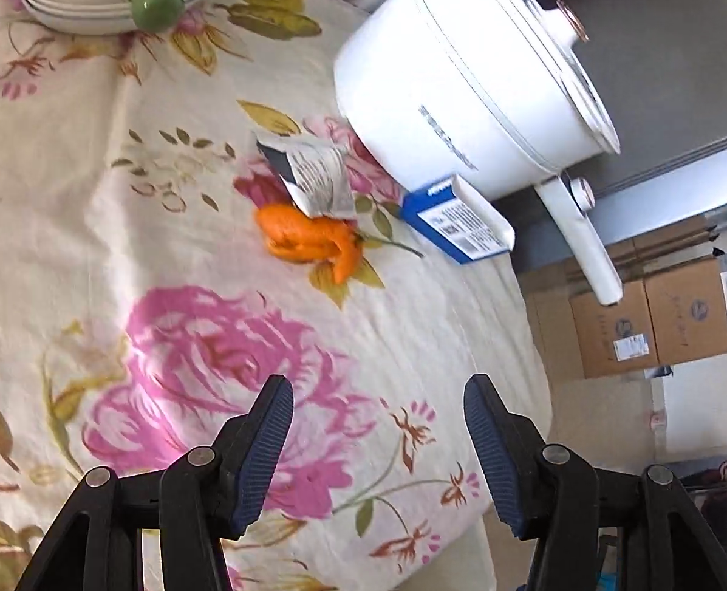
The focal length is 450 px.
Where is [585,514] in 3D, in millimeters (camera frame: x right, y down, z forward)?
(37, 38, 48)

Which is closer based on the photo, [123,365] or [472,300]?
[123,365]

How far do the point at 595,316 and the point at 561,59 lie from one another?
1279 mm

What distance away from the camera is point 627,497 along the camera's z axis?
0.053 metres

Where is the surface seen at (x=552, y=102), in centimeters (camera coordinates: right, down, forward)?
(12.1, -12.5, 19.8)

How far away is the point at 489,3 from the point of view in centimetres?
17.3

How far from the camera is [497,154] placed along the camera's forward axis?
9.88 inches

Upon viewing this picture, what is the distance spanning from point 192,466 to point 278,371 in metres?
0.149

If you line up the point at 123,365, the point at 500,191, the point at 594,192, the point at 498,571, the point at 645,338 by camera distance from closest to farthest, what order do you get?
the point at 123,365
the point at 500,191
the point at 594,192
the point at 498,571
the point at 645,338

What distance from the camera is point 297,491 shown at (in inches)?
7.78

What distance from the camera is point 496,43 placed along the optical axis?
0.613 feet

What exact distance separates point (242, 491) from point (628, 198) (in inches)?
20.65

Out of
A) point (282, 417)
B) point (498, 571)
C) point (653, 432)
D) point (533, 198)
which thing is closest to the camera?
point (282, 417)

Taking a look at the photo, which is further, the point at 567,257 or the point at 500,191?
the point at 567,257

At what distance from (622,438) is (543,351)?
103.5cm

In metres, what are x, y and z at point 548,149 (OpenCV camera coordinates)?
(0.135, -0.108, 0.239)

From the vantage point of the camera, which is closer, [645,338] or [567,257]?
[567,257]

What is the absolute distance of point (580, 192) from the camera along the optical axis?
1.094 ft

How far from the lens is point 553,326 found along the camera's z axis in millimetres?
1160

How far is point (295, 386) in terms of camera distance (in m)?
0.218

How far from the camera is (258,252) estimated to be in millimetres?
225

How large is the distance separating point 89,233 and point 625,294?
55.91 inches

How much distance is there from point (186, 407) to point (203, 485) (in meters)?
0.128
